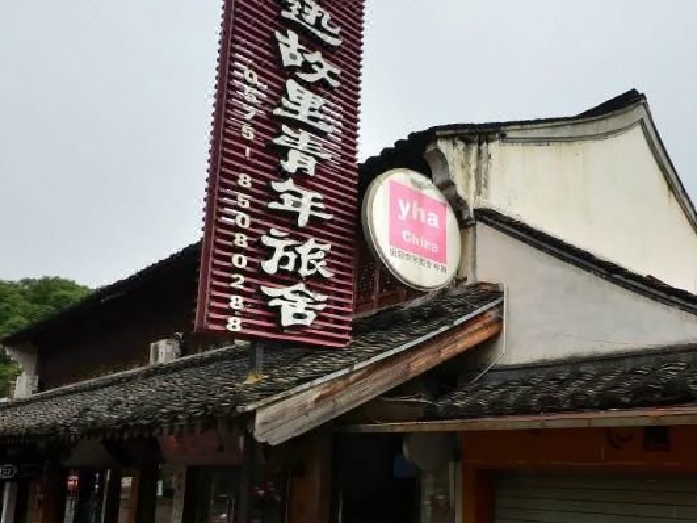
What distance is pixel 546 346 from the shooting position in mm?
8612

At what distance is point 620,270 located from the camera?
8068 mm

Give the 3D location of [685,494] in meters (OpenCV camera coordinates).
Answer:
(3.15, 2.18, 6.93)

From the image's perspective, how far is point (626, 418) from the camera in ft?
17.4

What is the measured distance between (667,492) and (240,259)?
188 inches

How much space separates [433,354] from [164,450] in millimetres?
5165

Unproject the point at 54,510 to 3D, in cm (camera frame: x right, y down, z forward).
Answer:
(-559, 473, 1350)

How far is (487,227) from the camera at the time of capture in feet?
31.9

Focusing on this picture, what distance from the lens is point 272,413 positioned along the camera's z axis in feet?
21.7

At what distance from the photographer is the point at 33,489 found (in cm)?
2578

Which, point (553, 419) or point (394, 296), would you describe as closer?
point (553, 419)

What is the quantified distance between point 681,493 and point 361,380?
3.19 metres

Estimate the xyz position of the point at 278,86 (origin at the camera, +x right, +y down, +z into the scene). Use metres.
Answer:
(-0.82, -2.07, 8.34)

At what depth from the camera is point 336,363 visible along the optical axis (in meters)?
7.61

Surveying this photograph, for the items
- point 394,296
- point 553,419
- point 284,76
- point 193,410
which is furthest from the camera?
point 394,296

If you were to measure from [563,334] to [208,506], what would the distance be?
30.8 feet

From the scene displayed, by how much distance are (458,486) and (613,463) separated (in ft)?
6.97

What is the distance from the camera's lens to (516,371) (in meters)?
8.73

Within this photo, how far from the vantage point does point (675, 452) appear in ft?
22.0

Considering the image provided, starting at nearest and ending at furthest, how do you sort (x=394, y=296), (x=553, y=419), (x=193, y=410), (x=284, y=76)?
(x=553, y=419) < (x=193, y=410) < (x=284, y=76) < (x=394, y=296)

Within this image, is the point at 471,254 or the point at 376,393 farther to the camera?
the point at 471,254

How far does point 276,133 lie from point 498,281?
352cm

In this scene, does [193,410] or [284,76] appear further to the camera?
[284,76]
